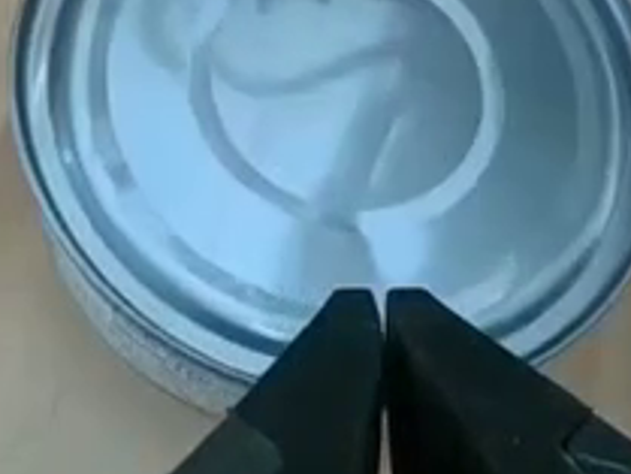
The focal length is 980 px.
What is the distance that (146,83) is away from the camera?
0.11 meters

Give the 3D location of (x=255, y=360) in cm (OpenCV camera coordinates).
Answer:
(-0.6, 1.2, 9.9)

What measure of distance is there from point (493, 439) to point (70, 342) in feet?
0.24

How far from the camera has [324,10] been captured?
0.11m

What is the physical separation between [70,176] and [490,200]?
4.6 centimetres

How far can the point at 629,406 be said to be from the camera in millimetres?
137

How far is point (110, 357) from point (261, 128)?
0.04m

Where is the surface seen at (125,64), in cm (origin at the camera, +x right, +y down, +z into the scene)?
(-2.1, -1.9, 10.7)

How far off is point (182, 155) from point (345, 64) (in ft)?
0.07

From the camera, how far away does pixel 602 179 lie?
0.11 meters

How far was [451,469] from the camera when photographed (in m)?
0.08

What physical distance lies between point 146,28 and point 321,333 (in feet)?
0.14

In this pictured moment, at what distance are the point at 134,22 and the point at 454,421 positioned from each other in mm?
59

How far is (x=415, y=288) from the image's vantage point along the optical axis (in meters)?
0.11

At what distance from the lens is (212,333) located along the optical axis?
3.92 inches

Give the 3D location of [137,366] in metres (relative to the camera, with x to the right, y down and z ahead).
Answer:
(-0.023, 0.016, 0.126)

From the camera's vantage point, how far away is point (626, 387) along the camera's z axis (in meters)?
0.14

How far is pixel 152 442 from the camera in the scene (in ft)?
0.42
